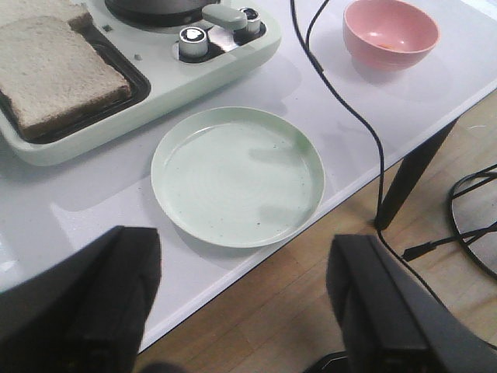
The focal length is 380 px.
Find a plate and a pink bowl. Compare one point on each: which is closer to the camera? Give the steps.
Plate: at (238, 175), depth ≈ 42.1 cm
Pink bowl: at (389, 34), depth ≈ 58.7 cm
Depths: 42.1 < 58.7
Answer: plate
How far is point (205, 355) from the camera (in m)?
1.03
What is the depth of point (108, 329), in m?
0.07
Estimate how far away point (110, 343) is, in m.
0.07
